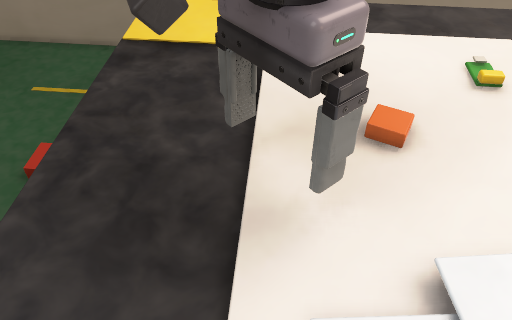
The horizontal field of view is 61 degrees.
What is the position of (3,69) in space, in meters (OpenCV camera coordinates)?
(-1.128, -0.404, 1.946)

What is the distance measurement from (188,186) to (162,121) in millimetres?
105

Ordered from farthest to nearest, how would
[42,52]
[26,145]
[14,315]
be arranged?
[42,52] > [26,145] > [14,315]

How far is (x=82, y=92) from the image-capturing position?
181.1 cm

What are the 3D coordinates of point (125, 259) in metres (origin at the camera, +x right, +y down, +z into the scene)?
(-0.102, 0.078, 0.341)

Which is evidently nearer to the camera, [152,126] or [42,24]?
[152,126]

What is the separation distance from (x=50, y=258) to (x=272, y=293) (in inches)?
6.98

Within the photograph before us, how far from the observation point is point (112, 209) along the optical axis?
37.8 cm

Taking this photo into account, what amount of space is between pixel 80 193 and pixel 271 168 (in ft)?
0.569

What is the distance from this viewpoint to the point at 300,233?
1.119ft

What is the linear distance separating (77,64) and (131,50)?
1567 mm

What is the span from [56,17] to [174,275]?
2.061 m

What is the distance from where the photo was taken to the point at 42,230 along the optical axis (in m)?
0.361

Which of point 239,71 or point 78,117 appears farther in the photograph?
point 78,117

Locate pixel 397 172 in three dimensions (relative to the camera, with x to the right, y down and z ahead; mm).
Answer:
(128, 11, 393)

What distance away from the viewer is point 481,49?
56.3 cm

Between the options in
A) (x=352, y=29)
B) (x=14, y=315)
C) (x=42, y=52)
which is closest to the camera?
(x=352, y=29)

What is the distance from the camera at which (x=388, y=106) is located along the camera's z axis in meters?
0.468

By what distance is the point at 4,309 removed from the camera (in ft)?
1.014

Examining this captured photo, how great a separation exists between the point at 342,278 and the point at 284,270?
0.137 ft

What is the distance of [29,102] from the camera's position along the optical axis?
1.761m

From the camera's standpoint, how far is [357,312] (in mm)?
293
